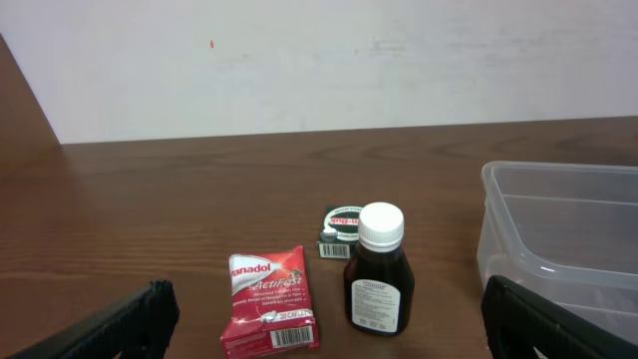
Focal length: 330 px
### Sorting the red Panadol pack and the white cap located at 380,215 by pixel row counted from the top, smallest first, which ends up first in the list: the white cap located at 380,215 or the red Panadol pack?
The white cap

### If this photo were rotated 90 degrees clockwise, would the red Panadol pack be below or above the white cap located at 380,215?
Above

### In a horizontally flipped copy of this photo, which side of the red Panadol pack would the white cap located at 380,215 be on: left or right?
Left

